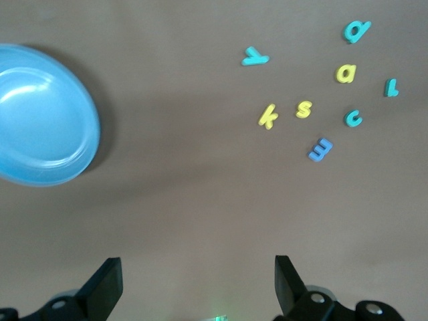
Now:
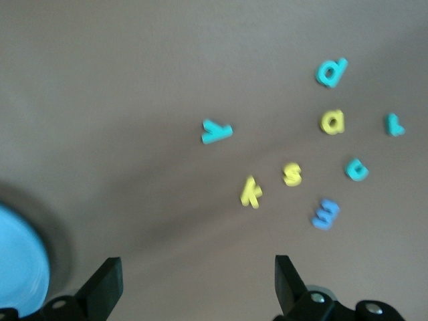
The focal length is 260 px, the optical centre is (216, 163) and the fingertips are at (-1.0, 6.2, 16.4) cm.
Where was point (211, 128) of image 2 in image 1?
[252, 54]
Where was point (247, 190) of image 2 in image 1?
[266, 113]
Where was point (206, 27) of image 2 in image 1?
out of view
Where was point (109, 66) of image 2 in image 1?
out of view
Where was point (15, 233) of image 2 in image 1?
[77, 104]
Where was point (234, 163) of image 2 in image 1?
[262, 88]
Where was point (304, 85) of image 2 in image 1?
[332, 37]
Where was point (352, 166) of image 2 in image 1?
[350, 112]
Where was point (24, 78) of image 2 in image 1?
out of view
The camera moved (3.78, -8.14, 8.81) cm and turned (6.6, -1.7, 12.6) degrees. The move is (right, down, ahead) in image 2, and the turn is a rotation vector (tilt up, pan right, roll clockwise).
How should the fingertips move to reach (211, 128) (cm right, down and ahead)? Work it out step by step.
In image 1: (252, 54)
Lens distortion: small
With the camera's turn undone = (252, 54) rotated by (-6.6, 1.7, -12.6) degrees = (238, 81)
Shift in y = 81 - 128 = -47 px
Pixels from centre = 81 - 163 = -82 px
Depth = (focal length × move down - pixels from centre × move ahead) / shift = (260 × (-8.14) - (-82) × 8.81) / (-47) = (-2116.4 - (-722.42)) / (-47) = -1393.98 / (-47) = 29.7 cm
Right of the camera = (x - centre x) × depth / focal length = (211 - 216) × 29.7 / 260 = -0.6 cm
Down from the camera = (y - centre y) × depth / focal length = (128 - 163) × 29.7 / 260 = -4.0 cm
From the fingertips = (right, down, depth) - fingertips = (-0.6, -4.0, 29.7) - (-1.0, 6.2, 16.4) = (0.4, -10.2, 13.3) cm
Would closing now pinch that exact spot? no
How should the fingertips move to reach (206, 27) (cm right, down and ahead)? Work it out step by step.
In image 1: out of view, so can't triangulate
Estimated depth ≈ 26.3 cm
Right of the camera ≈ -0.9 cm
Down from the camera ≈ -13.9 cm
From the fingertips = (right, down, depth) - fingertips = (-0.9, -13.9, 26.3) - (-1.0, 6.2, 16.4) = (0.1, -20.1, 9.9) cm
Would closing now pinch that exact spot? no
